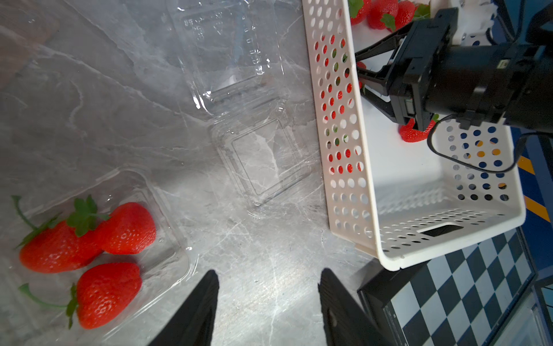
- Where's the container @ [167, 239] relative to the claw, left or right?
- left
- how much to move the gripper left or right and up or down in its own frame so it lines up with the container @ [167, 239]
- 102 mm left, 54 mm down
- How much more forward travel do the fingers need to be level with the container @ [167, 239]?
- 78 mm
